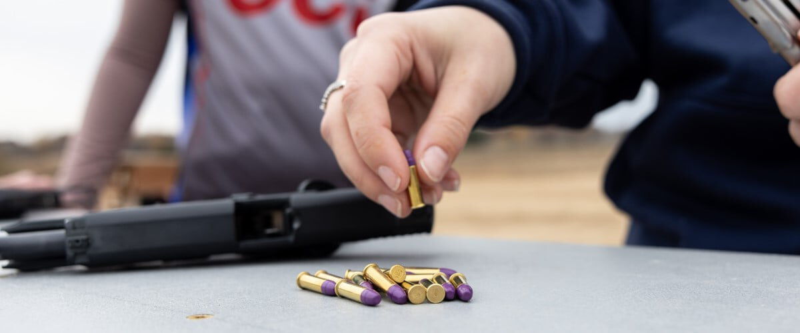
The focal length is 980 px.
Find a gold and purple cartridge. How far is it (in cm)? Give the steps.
Location: (413, 183)
Edges: (409, 150), (417, 208)
Size in the image = sqrt((417 - 409)^2 + (208 - 150)^2) = 59 px
Actual size ≈ 2.5 cm
Distance = focal length * actual size / size in the image = 980 * 2.5 / 59 = 41.5 cm
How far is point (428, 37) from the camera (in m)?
0.453
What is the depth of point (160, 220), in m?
0.435
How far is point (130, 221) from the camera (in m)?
0.434
